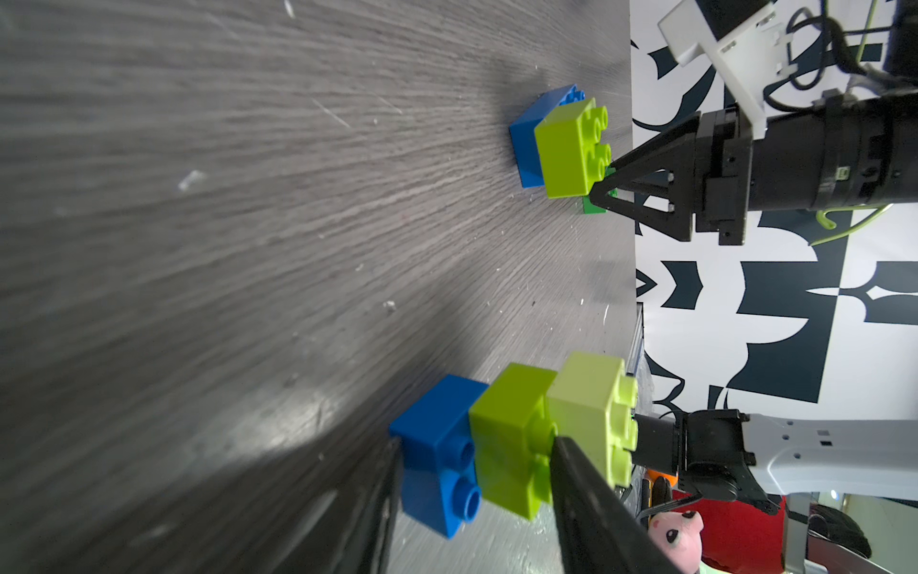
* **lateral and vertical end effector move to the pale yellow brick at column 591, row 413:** Right 1.4 in, then up 0.7 in.
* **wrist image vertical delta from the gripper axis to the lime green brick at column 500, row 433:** Up 0.6 in.
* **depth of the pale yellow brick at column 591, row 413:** 3.4 in.
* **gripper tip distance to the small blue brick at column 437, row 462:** 0.7 in.
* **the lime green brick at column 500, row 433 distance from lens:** 3.4 in.
